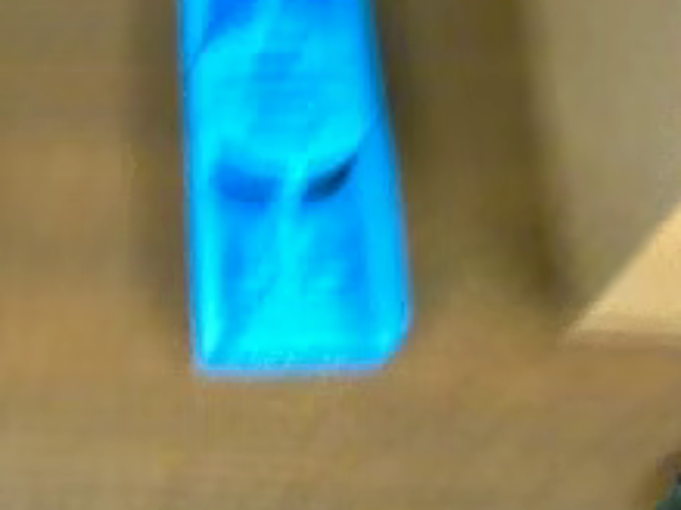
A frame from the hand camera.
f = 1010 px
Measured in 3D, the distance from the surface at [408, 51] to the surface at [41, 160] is 123 mm.
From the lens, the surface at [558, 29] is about 313 mm away.
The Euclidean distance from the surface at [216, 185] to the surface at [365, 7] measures 94 mm.
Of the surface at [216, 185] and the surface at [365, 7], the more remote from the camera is the surface at [365, 7].
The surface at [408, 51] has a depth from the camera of 331 mm.
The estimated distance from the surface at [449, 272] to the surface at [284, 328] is 53 mm.
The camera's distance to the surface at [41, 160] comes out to 298 mm.
